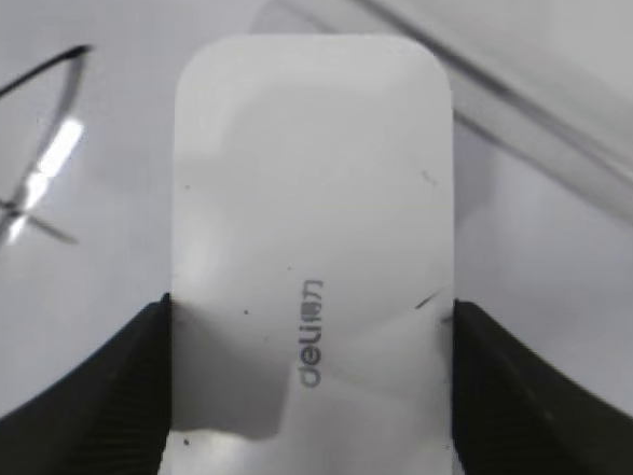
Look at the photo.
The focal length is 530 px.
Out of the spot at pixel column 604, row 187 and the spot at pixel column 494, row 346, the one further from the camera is the spot at pixel column 604, row 187.
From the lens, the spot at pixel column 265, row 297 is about 4.4 inches away.
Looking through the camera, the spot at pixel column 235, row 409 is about 4.5 inches away.
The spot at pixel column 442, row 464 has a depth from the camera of 4.5 inches.
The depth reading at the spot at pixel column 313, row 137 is 4.5 inches.
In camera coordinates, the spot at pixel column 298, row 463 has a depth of 4.5 inches.
